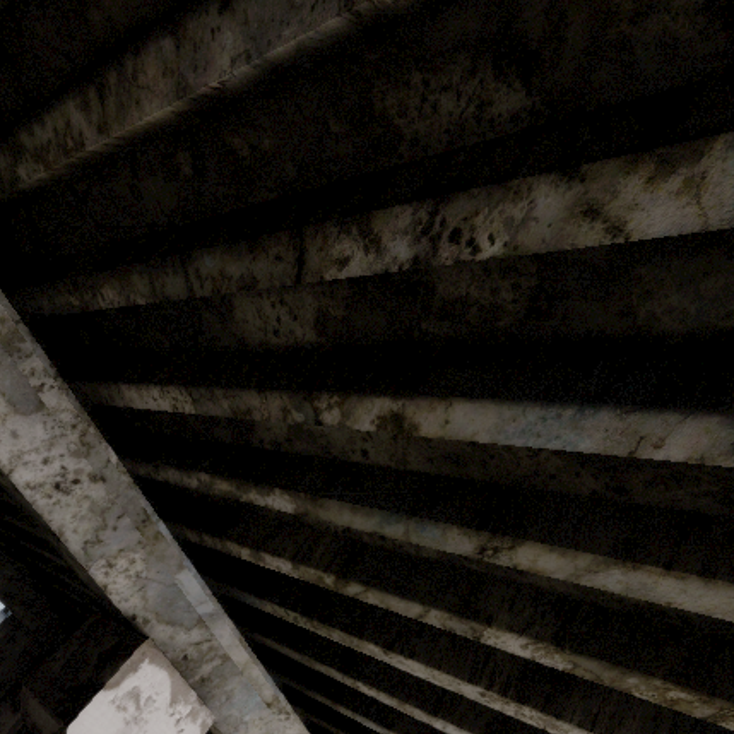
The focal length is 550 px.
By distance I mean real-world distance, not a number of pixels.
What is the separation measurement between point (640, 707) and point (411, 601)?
0.92 meters

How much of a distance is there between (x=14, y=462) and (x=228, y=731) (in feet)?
7.61

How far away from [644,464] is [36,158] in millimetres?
2146

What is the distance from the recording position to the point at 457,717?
2.74 meters

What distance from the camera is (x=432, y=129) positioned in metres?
1.30

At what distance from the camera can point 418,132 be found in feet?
4.34

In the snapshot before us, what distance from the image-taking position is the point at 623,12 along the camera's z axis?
1028mm

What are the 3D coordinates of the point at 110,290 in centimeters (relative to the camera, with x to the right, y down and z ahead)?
(-101, -29, 210)

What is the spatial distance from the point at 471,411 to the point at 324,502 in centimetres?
91

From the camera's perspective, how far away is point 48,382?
7.84 feet

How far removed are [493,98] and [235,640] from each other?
10.6 feet

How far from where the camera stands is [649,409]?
1.22m

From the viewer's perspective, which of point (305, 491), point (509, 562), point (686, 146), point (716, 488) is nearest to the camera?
point (686, 146)

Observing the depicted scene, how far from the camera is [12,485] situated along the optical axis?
95.9 inches

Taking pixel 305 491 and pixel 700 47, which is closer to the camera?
pixel 700 47

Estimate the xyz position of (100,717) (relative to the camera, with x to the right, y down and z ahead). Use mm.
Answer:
(-1362, 1791, 2579)

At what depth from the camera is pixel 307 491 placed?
7.21 ft

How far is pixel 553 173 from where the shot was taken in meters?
1.06

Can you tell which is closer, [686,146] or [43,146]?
[686,146]

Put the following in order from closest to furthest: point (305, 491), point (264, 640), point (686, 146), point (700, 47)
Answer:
point (686, 146)
point (700, 47)
point (305, 491)
point (264, 640)

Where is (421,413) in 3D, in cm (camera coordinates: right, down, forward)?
(15, 14, 159)

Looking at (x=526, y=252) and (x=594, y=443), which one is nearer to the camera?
(x=526, y=252)

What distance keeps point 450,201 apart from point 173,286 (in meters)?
1.08
